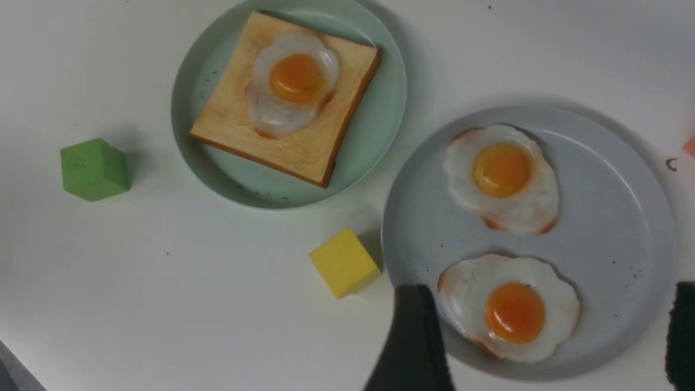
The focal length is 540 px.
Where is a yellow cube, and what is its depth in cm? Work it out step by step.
Location: (341, 260)
Endpoints: (328, 241), (360, 288)
Apparent span = sqrt((360 - 328)^2 + (288 - 241)^2) = 57 px
Actual span: about 3.9 cm
Depth = focal length * actual span / apparent span = 540 * 3.9 / 57 = 36.9 cm
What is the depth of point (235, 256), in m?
0.415
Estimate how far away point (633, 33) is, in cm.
40.9
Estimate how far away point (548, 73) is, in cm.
41.2
